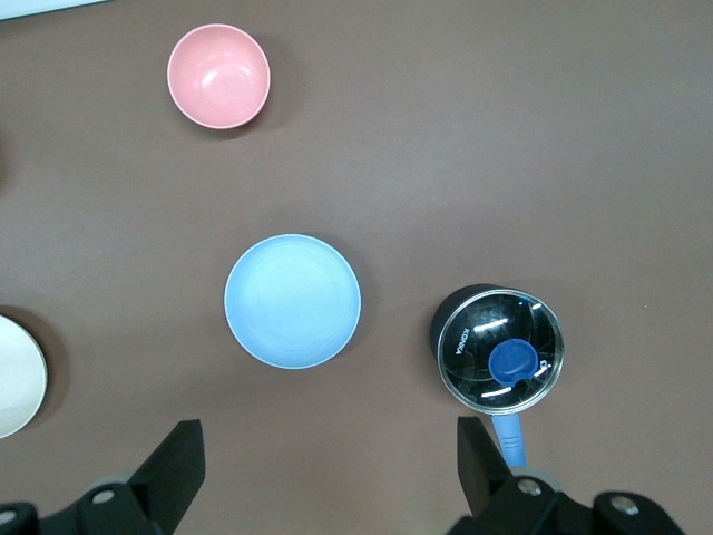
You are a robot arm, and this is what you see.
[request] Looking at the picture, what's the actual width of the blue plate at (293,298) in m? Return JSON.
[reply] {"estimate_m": 0.201}
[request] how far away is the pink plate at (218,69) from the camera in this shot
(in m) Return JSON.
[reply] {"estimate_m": 0.616}
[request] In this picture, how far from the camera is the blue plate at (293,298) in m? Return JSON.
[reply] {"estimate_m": 0.652}
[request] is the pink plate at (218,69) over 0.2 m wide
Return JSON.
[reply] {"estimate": false}
